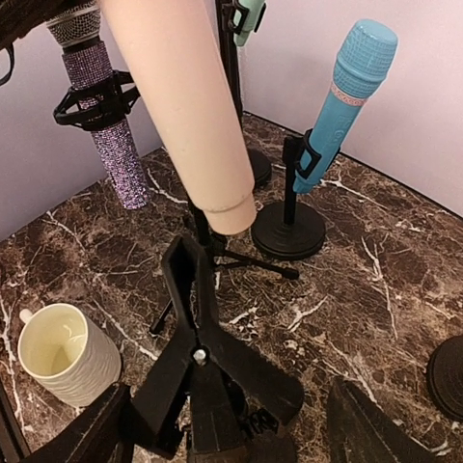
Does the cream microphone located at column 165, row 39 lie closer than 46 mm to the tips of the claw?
Nope
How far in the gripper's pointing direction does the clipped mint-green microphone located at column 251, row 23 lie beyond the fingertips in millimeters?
About 392 mm along the axis.
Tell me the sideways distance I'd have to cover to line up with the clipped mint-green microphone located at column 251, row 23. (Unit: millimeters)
Estimate: 25 mm right.
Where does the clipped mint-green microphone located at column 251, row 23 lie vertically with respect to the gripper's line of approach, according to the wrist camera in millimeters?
Move 172 mm up.
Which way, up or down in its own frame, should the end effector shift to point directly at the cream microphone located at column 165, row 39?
The gripper should go up.
